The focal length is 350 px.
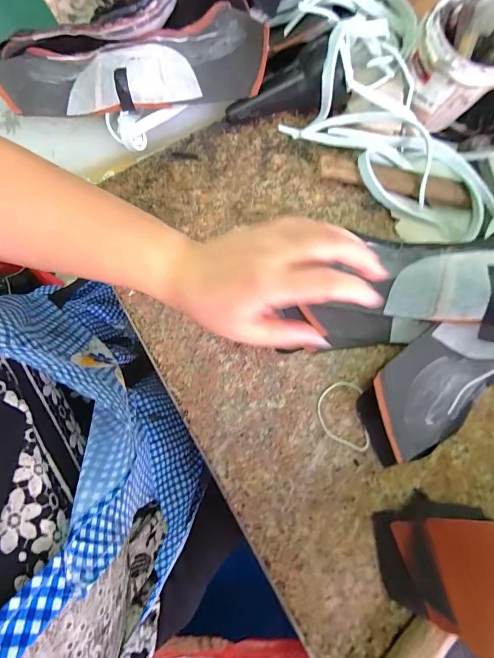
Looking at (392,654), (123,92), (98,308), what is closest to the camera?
(392,654)

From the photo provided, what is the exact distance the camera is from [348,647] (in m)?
0.314

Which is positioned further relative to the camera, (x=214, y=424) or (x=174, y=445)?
(x=174, y=445)

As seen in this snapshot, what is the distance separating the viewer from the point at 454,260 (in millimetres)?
296

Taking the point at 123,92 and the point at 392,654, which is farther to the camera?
the point at 123,92

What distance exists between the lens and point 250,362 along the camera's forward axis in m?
0.340

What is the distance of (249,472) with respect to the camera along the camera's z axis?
12.90 inches

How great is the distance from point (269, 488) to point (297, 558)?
5.7cm

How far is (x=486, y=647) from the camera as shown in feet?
0.834

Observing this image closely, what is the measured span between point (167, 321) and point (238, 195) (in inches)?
6.10

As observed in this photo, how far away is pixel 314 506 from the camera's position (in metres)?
0.325

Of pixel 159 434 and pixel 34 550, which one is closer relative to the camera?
pixel 34 550

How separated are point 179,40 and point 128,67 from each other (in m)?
0.064

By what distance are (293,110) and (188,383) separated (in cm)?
32.1

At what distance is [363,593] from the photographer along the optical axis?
319 millimetres

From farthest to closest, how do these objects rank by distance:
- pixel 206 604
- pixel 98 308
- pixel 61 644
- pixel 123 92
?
1. pixel 206 604
2. pixel 98 308
3. pixel 123 92
4. pixel 61 644

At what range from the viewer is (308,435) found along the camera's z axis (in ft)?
1.091

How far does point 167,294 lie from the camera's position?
9.58 inches

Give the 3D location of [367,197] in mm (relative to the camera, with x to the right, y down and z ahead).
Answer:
(128, -143, 362)

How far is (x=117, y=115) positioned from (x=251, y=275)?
0.288 m

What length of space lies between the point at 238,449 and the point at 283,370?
8.1 cm

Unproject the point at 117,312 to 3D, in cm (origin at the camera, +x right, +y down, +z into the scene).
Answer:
(-17.5, -2.5, 46.4)

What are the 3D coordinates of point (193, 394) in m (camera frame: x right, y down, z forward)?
(-0.051, 0.058, 0.335)
